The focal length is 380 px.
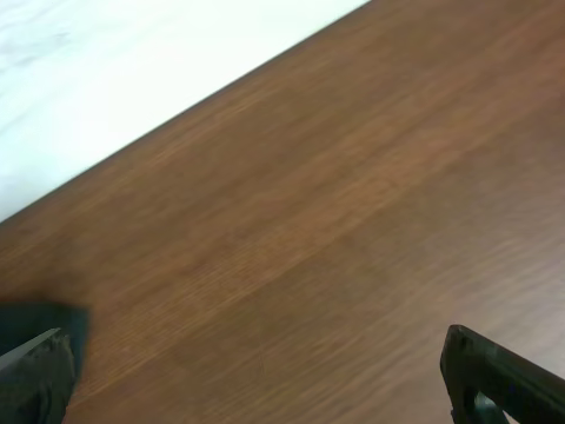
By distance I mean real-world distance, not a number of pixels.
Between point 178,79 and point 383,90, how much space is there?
6.21 inches

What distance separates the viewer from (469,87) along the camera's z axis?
1.004ft

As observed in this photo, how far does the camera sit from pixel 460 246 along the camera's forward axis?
0.913 ft

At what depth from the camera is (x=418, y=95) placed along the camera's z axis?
0.304 m

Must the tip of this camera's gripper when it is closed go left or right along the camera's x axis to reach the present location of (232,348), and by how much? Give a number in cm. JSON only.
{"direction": "left", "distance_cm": 2.8}

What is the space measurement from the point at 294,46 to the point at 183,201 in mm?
157

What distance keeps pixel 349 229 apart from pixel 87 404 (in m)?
0.221

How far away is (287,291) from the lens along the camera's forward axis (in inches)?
10.70

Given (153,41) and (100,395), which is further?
(100,395)

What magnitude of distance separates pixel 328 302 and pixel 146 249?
0.138 meters

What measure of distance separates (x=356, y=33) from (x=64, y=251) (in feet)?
0.946

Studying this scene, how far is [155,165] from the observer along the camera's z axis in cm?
29.2

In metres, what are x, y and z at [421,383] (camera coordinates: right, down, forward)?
(0.093, 0.114, 0.259)

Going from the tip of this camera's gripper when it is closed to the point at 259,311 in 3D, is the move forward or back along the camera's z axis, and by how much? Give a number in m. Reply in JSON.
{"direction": "forward", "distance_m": 0.174}

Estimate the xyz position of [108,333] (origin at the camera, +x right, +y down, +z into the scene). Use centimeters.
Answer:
(-12.4, 8.7, 26.5)

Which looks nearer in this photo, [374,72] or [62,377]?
[62,377]

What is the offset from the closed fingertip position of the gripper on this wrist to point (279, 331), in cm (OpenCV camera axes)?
(0.4, 4.9, 17.1)

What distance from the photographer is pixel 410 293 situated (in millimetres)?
271

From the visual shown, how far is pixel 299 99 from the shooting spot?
304mm

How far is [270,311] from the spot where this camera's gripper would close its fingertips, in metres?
0.177

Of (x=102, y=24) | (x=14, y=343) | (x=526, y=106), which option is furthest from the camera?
(x=526, y=106)

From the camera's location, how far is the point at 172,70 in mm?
254

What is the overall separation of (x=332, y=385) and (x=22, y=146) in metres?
0.254

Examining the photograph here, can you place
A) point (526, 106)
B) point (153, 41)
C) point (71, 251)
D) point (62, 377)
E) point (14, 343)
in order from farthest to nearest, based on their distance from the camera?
point (526, 106)
point (71, 251)
point (14, 343)
point (153, 41)
point (62, 377)

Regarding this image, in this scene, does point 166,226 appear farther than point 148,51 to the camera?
Yes

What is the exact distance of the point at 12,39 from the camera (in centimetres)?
17.0

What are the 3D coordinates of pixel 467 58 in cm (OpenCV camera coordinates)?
(14.7, -12.2, 31.2)
